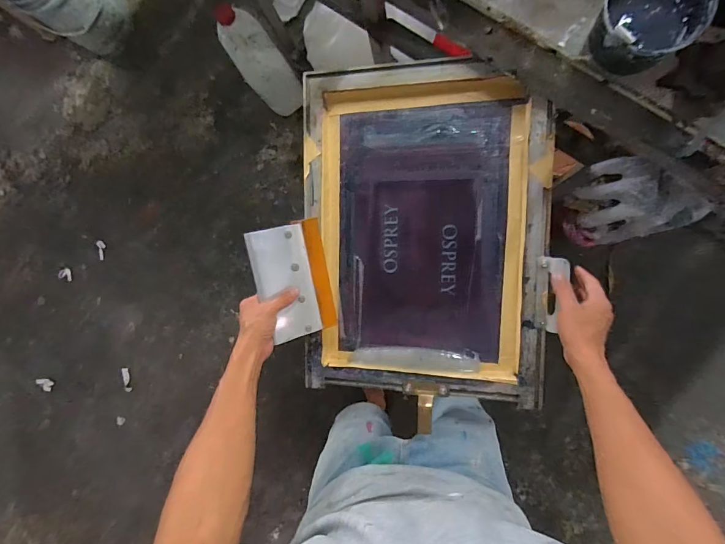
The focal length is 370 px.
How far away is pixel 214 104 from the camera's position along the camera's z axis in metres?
1.421

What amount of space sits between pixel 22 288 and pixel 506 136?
1929 millimetres

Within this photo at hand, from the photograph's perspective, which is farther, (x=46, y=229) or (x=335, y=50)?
(x=46, y=229)

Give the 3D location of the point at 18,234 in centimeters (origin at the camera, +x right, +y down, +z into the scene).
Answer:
(-147.2, -16.1, 156.8)

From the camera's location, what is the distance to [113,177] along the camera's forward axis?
4.961 ft

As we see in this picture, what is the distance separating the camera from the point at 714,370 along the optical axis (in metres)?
1.137

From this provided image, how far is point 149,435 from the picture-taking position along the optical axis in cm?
149.0

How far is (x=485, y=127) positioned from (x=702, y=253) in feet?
3.039

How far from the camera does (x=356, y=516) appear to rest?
374mm

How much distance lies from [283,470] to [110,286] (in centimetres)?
101.4

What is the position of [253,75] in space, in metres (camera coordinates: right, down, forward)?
(-0.336, -0.608, 1.133)

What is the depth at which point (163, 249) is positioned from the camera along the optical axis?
4.840 ft

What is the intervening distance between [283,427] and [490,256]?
1047 millimetres

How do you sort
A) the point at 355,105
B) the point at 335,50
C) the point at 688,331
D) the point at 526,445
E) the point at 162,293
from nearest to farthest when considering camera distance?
the point at 355,105 < the point at 335,50 < the point at 688,331 < the point at 526,445 < the point at 162,293

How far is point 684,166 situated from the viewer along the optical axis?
52.0cm

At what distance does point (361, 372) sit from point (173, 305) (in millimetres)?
1067

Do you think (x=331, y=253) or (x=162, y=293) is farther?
(x=162, y=293)

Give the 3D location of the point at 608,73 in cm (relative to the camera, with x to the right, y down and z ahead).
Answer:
(33.3, -26.8, 49.7)

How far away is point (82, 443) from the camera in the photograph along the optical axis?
1523 mm

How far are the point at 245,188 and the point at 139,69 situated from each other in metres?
0.628

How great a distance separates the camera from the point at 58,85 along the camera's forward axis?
1482 mm

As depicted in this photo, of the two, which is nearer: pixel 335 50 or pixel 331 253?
pixel 331 253

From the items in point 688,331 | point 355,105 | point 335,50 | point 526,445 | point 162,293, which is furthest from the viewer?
point 162,293
